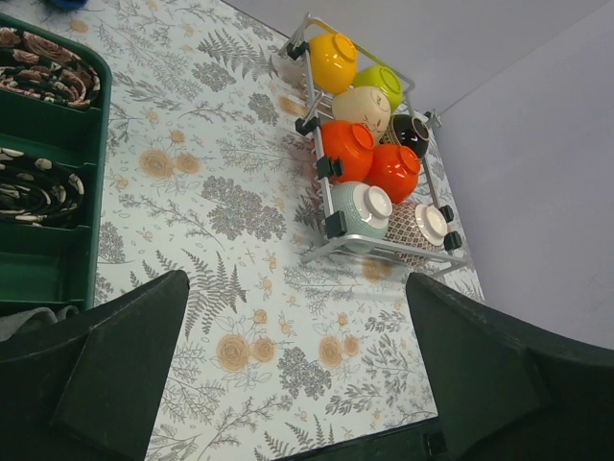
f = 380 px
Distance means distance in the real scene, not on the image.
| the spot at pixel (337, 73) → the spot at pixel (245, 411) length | 53 cm |
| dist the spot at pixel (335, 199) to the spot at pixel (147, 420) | 44 cm |
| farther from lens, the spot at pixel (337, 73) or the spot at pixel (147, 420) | The spot at pixel (337, 73) |
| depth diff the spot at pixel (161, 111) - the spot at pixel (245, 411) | 8 cm |
